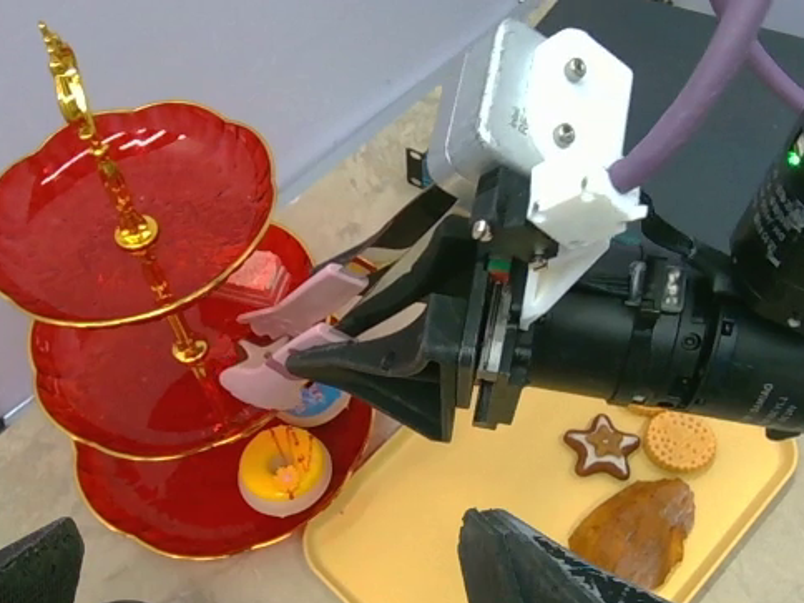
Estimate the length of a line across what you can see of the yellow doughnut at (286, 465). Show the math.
True size ≈ 6.7 cm
Opposite edges: (238, 470), (331, 470)
Size in pixels = 331 - 238 = 93 px
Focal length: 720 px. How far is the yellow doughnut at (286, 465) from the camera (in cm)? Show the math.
Distance = focal length × true size / size in pixels = 720 × 6.7 / 93 = 51.9 cm
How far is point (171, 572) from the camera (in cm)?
52.4
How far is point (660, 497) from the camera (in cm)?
48.1
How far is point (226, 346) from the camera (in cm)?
48.1
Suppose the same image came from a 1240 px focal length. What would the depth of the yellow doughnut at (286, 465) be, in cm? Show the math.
Distance = focal length × true size / size in pixels = 1240 × 6.7 / 93 = 89.3 cm
